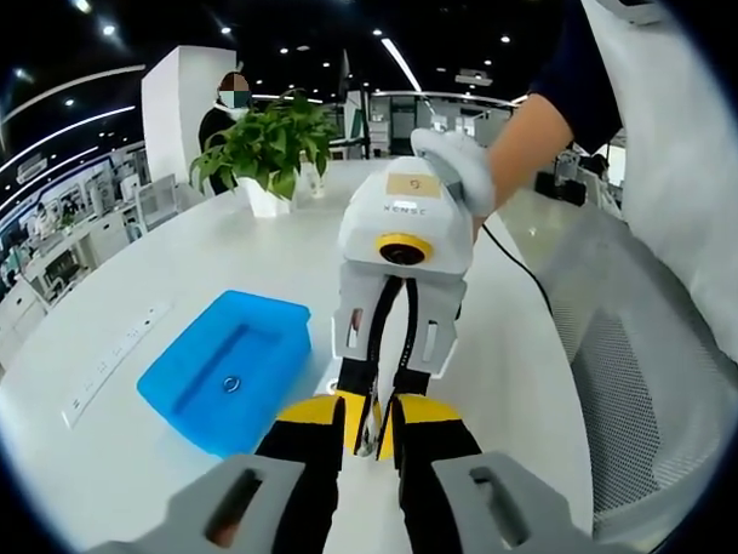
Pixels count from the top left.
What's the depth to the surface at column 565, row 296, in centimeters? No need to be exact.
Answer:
30
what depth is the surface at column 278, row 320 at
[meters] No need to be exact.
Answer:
0.26
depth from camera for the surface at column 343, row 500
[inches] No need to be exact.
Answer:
5
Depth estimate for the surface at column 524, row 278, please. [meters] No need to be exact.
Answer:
0.37
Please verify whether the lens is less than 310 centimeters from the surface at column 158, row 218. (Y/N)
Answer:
Y.
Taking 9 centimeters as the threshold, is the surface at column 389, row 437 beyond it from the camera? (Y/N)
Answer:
Y.
